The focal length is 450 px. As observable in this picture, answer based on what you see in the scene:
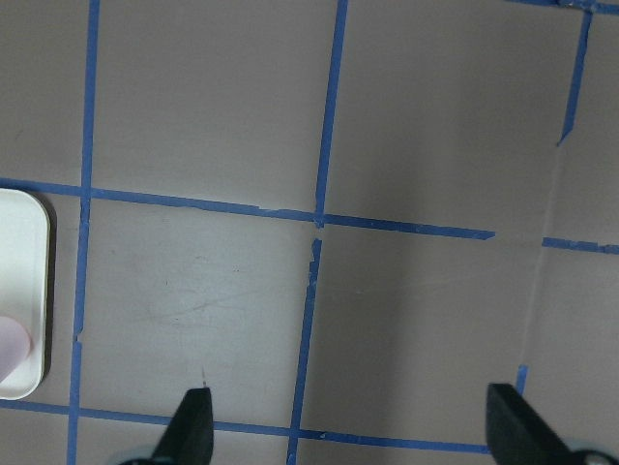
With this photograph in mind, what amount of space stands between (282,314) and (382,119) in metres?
0.228

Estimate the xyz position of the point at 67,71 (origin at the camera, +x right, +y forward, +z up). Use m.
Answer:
(-0.244, 0.445, 0.162)

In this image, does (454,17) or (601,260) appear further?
(601,260)

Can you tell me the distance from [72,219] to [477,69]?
44.2 cm

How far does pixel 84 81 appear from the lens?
44.7 centimetres

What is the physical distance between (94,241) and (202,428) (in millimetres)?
390

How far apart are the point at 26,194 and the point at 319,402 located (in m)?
0.375

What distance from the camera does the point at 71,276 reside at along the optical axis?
47.2 cm

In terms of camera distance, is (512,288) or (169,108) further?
(512,288)

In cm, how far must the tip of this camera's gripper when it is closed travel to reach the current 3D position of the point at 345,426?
37.4

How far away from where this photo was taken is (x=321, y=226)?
0.470 m

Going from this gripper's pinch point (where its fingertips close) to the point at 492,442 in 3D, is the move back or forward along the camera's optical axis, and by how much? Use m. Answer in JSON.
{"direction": "back", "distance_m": 0.020}

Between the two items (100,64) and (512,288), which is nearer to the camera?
(100,64)

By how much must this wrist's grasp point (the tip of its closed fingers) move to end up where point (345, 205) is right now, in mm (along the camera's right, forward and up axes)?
(22, 307, 87)

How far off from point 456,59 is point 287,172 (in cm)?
20.4

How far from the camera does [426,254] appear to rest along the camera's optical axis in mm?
475

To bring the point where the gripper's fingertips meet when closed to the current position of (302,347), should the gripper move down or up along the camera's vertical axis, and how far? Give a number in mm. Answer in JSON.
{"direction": "down", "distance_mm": 65}

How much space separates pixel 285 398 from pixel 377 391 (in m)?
0.101

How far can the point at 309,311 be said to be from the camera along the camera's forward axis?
1.580 ft

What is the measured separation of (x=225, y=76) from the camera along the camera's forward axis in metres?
0.449

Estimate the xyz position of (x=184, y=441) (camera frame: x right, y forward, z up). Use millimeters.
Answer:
(-33, 116, -53)

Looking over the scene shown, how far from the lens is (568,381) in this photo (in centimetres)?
49.7

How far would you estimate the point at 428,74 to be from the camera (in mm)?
452

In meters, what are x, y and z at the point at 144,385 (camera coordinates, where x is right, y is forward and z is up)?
(-0.183, 0.489, -0.164)

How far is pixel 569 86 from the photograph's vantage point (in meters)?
0.456
